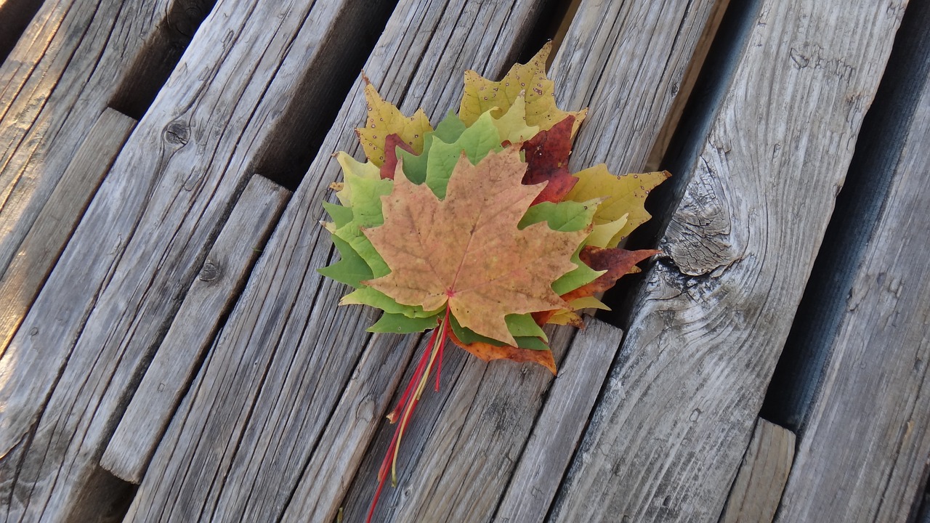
In the real scene, point (158, 211) and the wooden plank near (192, 330) are separated by 8 cm, point to point.
The camera sees point (158, 211) at a depth of 37 cm.
The distance from the camera to the wooden plank near (192, 330) is 35 cm.
Comparing point (886, 166) and the leaf pile, the more distant object is point (886, 166).
From the lens, the maple leaf near (471, 245) is about 28 cm away.
The real-world distance between point (738, 328) and the leaf pile near (479, 222) is approximately 17 cm.
